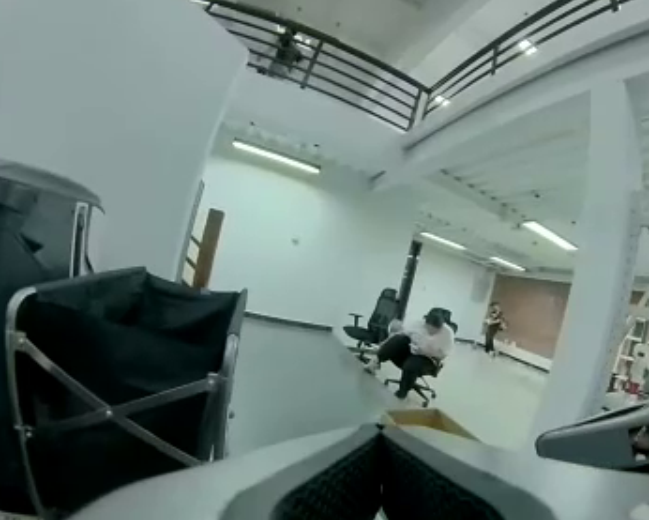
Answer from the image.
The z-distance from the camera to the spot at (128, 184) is 121.4 cm.
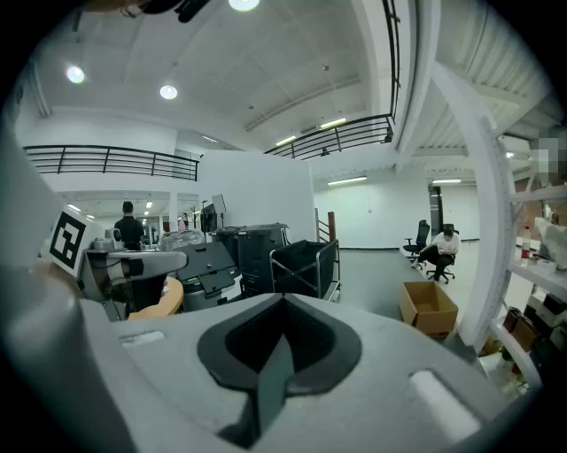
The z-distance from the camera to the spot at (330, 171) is 332.9 cm.
